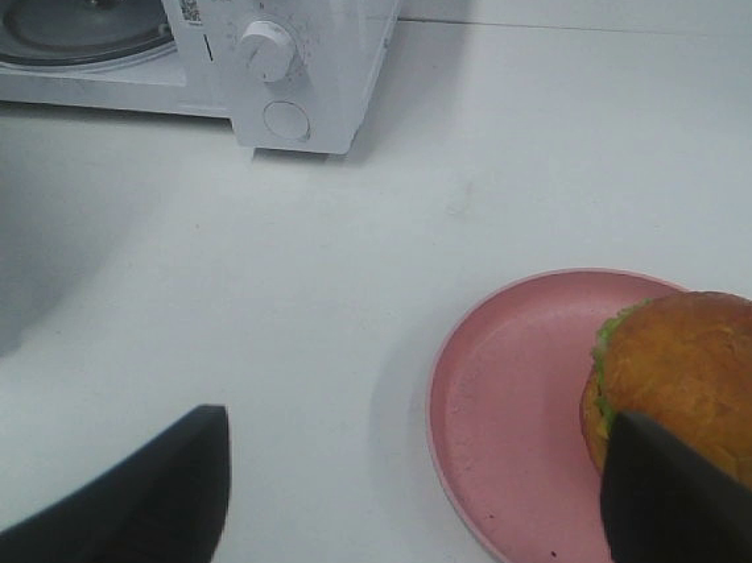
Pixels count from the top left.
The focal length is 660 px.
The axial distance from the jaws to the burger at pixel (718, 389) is 13.3 cm.
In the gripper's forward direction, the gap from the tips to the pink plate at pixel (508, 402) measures 23.9 cm.
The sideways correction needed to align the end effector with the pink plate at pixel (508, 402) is 5.0 cm right.
